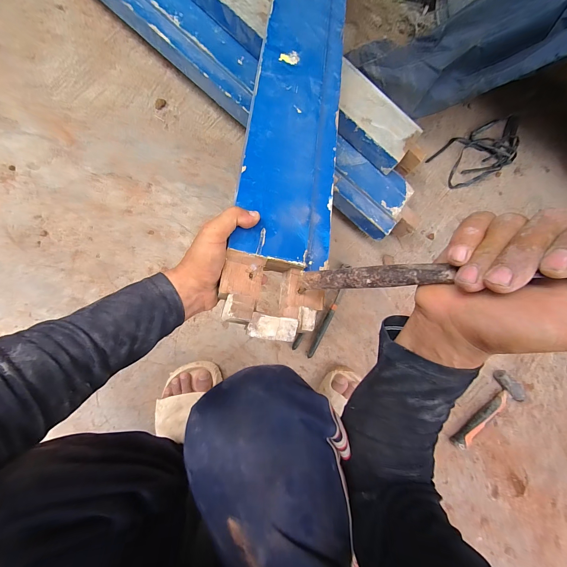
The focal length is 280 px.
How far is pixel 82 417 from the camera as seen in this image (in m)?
0.561

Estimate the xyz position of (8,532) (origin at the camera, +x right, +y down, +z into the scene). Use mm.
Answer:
(-177, 160, 178)

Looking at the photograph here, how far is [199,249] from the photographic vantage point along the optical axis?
299mm

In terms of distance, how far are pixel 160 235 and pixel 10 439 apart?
45.5 centimetres

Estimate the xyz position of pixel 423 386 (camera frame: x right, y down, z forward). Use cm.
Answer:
(12.2, 9.0, 23.9)

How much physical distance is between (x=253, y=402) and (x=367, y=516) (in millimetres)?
164

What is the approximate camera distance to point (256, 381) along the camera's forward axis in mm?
262

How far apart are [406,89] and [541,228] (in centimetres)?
56.7

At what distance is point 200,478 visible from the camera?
0.228 metres

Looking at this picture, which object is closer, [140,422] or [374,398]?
[374,398]

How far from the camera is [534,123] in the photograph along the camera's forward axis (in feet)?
2.218

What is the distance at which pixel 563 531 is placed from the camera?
69.6cm

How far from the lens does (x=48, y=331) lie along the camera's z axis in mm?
240

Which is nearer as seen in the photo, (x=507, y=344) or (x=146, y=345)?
(x=507, y=344)

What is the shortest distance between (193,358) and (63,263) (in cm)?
33.6

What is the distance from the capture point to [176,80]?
0.616 metres

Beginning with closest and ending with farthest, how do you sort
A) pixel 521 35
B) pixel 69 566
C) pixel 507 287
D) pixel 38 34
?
1. pixel 507 287
2. pixel 69 566
3. pixel 521 35
4. pixel 38 34

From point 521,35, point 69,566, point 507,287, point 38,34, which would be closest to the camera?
point 507,287

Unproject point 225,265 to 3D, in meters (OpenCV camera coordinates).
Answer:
(-0.068, -0.021, 0.325)

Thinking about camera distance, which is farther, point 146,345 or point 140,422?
point 140,422

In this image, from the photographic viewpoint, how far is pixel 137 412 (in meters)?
0.587

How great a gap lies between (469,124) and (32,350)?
0.907 meters

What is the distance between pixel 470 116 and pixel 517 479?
897 millimetres
